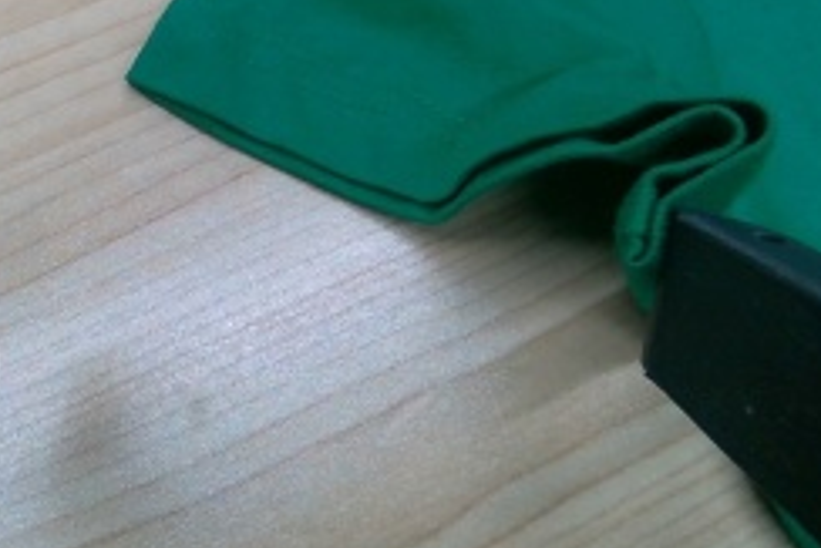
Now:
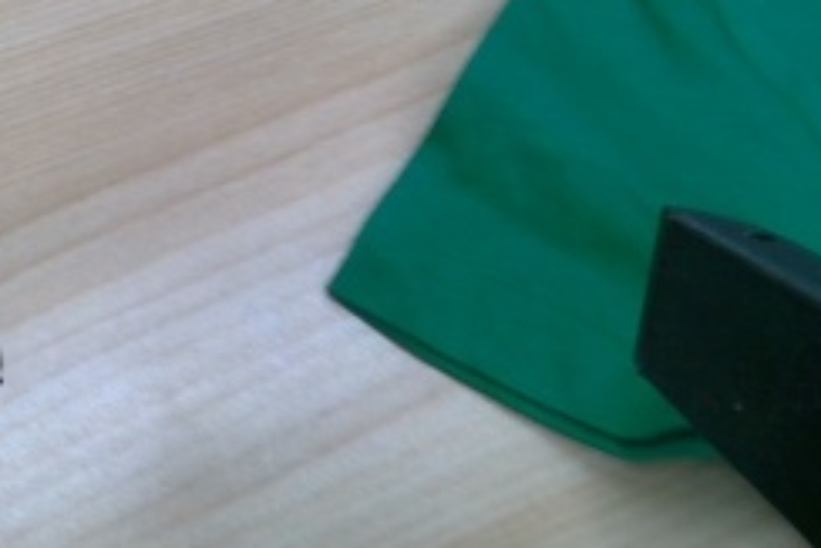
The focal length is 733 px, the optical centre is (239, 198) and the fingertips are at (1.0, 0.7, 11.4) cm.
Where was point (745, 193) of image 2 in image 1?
out of view
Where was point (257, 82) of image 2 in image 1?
out of view
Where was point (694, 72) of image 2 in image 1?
out of view
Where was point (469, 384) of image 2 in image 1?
[274, 165]
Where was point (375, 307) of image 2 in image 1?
[175, 91]
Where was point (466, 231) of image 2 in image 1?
[276, 12]
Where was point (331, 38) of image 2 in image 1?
out of view
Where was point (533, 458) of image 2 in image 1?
[343, 232]
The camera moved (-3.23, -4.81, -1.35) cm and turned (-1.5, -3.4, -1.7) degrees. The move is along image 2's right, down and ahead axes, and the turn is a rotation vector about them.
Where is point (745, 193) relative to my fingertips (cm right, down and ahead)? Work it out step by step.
Same point in image 1: out of view, so can't triangulate
Estimated depth ≈ 15.8 cm
Right of the camera = (x - centre x) · depth / focal length = (745 - 239) · 15.8 / 733 = 10.9 cm
Down from the camera = (y - centre y) · depth / focal length = (193 - 198) · 15.8 / 733 = -0.1 cm
Offset = (right, down, depth) - fingertips = (10.9, -0.1, 15.8) - (1.0, 0.7, 11.4) = (9.9, -0.8, 4.4) cm
Would closing now pinch that exact spot? no
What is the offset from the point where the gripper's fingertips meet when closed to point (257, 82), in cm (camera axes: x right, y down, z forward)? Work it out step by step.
Same point in image 1: out of view, so can't triangulate
Estimated depth ≈ 18.5 cm
Right of the camera = (x - centre x) · depth / focal length = (257 - 239) · 18.5 / 733 = 0.5 cm
Down from the camera = (y - centre y) · depth / focal length = (82 - 198) · 18.5 / 733 = -2.9 cm
Offset = (right, down, depth) - fingertips = (0.5, -2.9, 18.5) - (1.0, 0.7, 11.4) = (-0.5, -3.6, 7.1) cm
Would closing now pinch that exact spot? no
